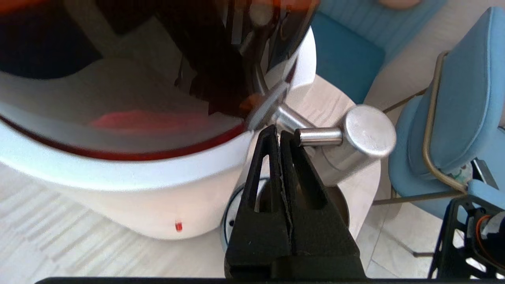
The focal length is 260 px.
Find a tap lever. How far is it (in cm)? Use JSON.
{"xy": [317, 136], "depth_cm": 11.1}
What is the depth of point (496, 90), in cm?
55.4
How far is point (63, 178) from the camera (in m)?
0.11
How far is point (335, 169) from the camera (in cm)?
12.8
